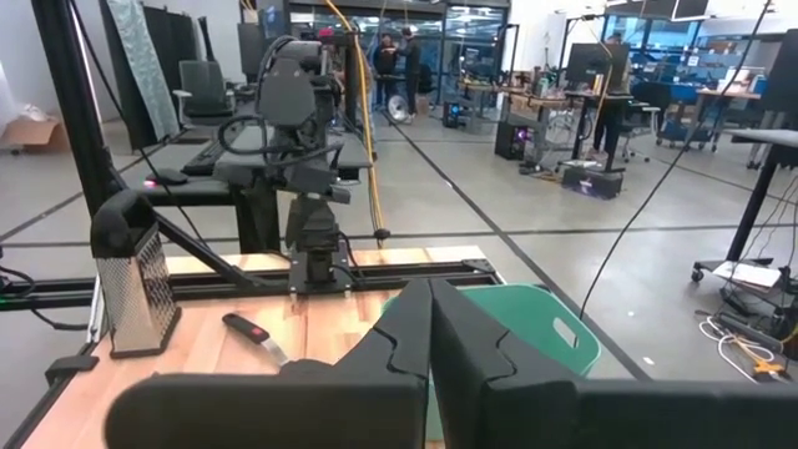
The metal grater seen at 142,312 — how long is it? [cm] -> Approx. 25.7 centimetres
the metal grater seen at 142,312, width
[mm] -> Approx. 103 millimetres
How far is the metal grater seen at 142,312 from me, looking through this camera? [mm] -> Approx. 610 millimetres
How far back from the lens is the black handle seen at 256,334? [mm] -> Approx. 651 millimetres
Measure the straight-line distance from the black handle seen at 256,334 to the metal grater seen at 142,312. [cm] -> Approx. 17.1 centimetres
